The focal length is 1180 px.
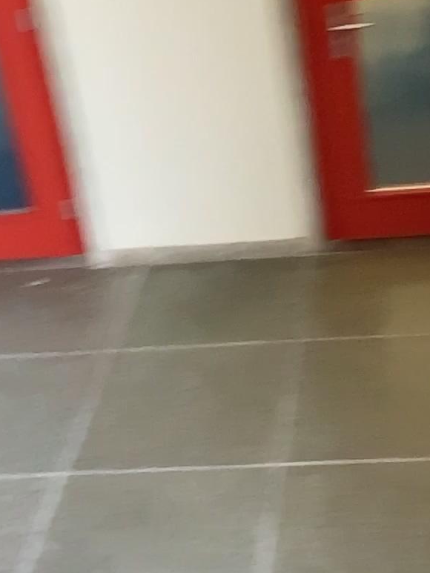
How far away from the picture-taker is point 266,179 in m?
4.88

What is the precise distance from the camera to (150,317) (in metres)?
4.76

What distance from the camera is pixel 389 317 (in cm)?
452

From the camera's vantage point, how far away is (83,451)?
4126 millimetres

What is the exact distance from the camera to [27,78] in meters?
4.80

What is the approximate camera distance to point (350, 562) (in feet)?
11.5

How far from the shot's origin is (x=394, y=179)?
16.0 ft

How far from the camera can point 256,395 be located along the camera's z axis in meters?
4.24
